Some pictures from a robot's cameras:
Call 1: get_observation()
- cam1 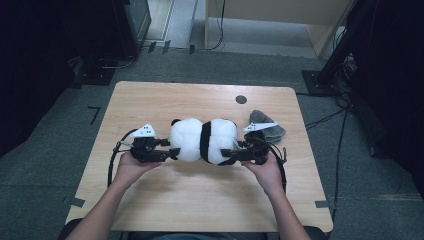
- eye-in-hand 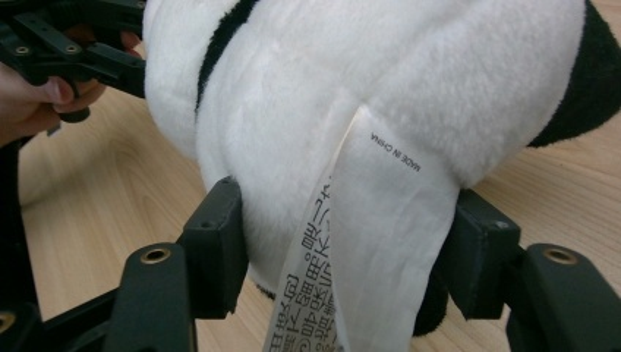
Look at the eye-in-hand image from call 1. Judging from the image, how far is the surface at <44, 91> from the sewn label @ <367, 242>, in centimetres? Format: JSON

{"answer_cm": 25.3}

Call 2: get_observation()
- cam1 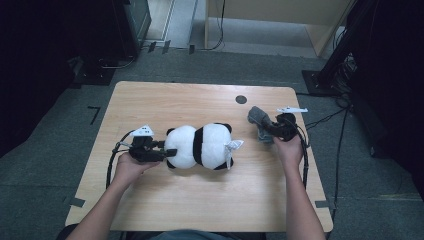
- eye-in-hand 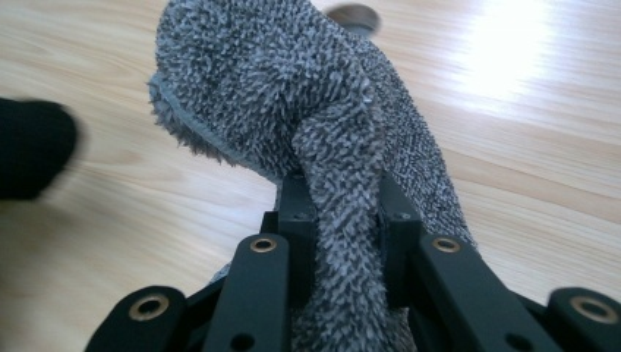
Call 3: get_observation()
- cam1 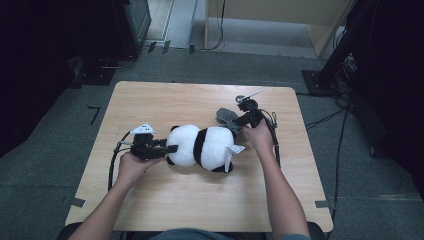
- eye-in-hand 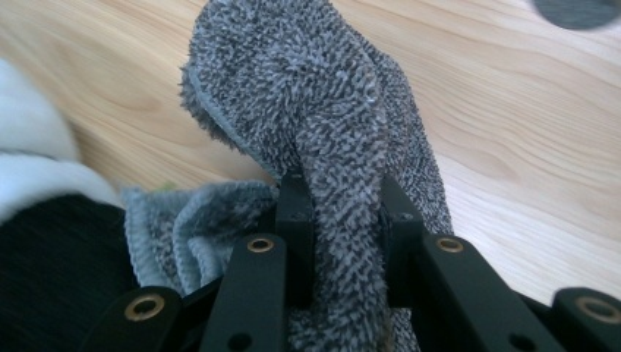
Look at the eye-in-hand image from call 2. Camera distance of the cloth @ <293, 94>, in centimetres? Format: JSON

{"answer_cm": 8.6}

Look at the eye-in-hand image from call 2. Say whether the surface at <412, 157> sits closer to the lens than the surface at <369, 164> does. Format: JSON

{"answer": false}

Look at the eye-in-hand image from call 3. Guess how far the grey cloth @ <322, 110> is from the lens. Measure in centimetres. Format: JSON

{"answer_cm": 9.0}

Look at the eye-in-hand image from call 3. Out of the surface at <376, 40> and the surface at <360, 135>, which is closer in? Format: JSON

{"answer": "surface at <360, 135>"}

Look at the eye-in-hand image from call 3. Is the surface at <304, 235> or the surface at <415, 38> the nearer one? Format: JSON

{"answer": "surface at <304, 235>"}

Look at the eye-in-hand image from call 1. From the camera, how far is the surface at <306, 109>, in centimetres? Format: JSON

{"answer_cm": 9.4}

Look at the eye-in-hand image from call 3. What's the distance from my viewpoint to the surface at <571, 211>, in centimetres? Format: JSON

{"answer_cm": 14.1}

